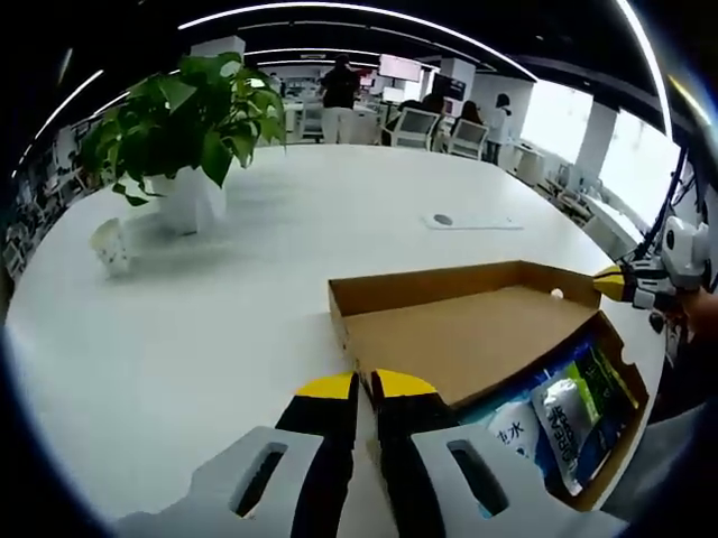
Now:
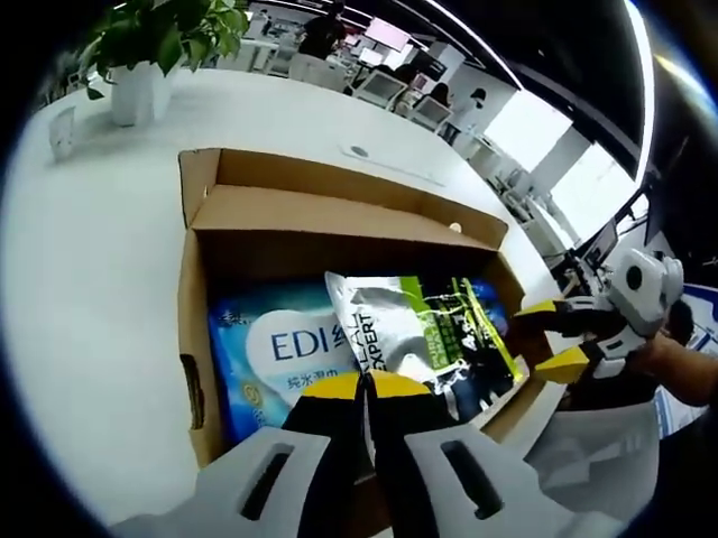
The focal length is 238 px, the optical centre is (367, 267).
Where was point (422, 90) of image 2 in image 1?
[452, 113]
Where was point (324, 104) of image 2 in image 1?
[382, 168]
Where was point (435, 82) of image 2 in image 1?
[461, 102]
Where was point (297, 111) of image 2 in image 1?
[361, 185]
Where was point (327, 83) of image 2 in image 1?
[363, 133]
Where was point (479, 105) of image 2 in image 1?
[508, 112]
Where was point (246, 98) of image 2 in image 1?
[303, 180]
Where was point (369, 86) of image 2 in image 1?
[405, 126]
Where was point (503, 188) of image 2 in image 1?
[556, 190]
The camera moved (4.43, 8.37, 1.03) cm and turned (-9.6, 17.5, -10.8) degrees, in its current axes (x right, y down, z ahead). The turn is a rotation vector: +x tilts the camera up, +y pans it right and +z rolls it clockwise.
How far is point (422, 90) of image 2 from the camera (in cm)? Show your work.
In image 1: (452, 113)
Lens distortion: too large to triangulate
Estimated depth ≈ 306.1 cm
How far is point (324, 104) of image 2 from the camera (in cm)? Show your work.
In image 1: (382, 168)
Lens distortion: too large to triangulate
Estimated depth ≈ 58.0 cm
